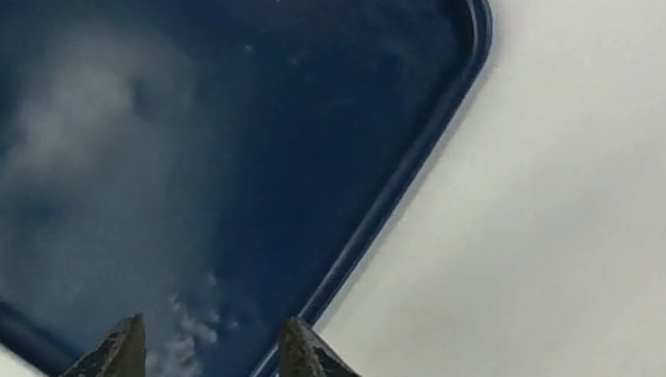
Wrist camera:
So how far away from us is the surface at [155, 52] in this picture? [cm] Return JSON. -> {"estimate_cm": 22.8}
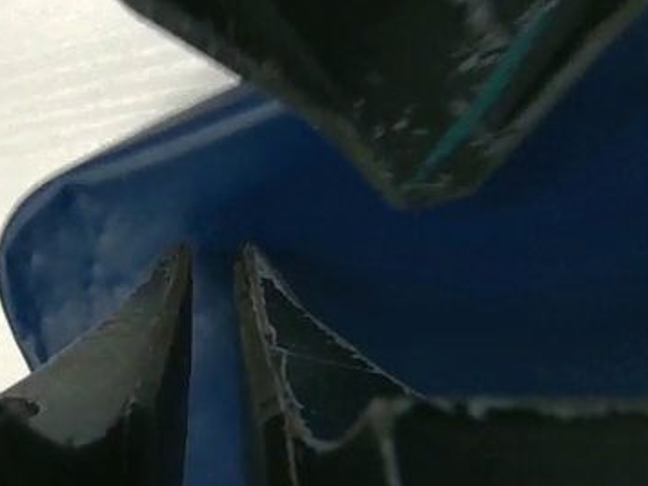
So how far away from us is the surface at [303, 405] in this picture? [cm] Return JSON. -> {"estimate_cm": 7.7}
